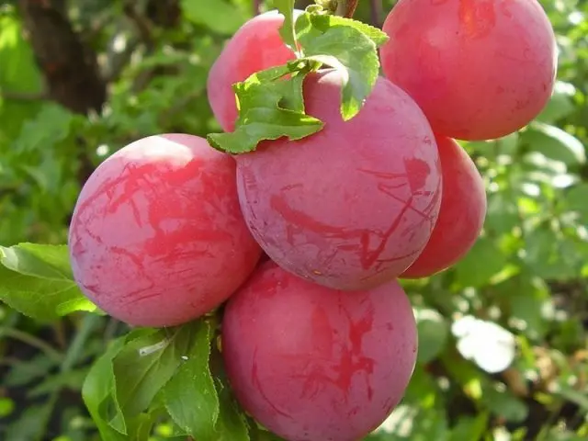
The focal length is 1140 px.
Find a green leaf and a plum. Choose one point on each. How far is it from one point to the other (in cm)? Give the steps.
Green leaf: pixel (268, 110), depth ≈ 26.7 cm
Plum: pixel (345, 189), depth ≈ 26.4 cm
Gap across the image ≈ 2.6 cm
Depth gap = 26.7 - 26.4 = 0.3 cm
Distance = sqrt(gap across the image^2 + depth gap^2) = sqrt(2.6^2 + 0.3^2) = 2.6 cm
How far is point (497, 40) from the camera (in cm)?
29.4
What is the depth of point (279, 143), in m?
0.27
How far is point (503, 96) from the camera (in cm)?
29.7
